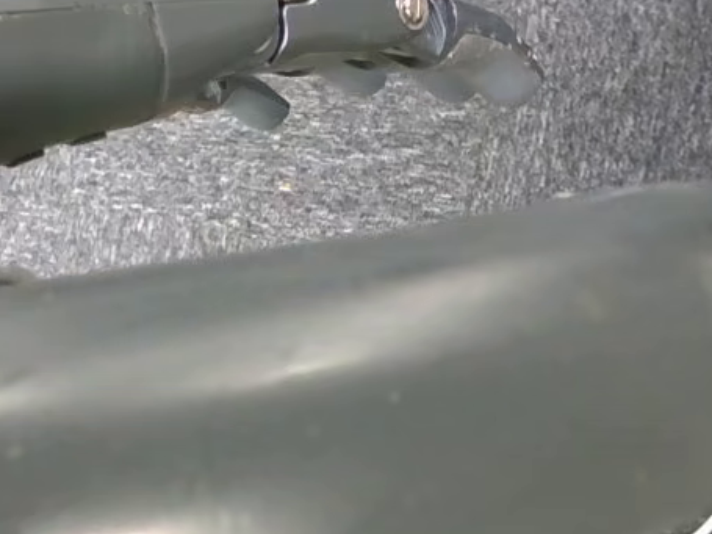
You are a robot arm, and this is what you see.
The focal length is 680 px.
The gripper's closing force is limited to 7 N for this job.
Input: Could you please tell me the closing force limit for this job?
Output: 7 N
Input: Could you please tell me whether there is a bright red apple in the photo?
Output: No, there is no bright red apple in the photo.
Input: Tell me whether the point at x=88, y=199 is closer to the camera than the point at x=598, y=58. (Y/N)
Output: N
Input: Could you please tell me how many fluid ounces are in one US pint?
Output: There are 16 US fluid ounces in one US pint.
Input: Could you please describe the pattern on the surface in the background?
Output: It has a speckled, streaky pattern in light and dark grey.
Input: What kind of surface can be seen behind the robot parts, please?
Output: It looks like a grey carpeted floor.
